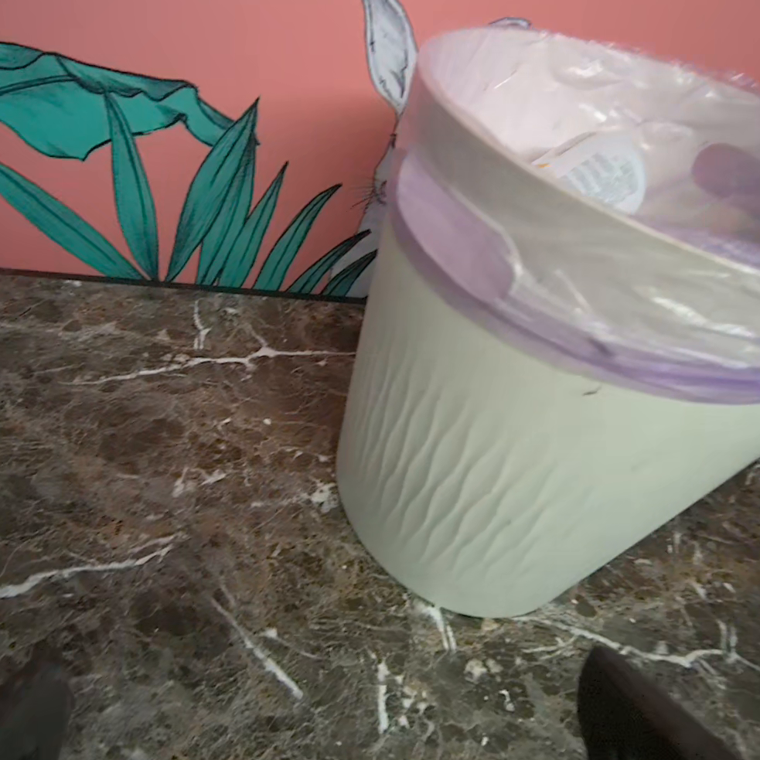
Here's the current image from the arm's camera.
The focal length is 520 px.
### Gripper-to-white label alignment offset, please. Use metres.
right by 0.208 m, up by 0.048 m

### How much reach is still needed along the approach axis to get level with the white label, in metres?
about 0.337 m

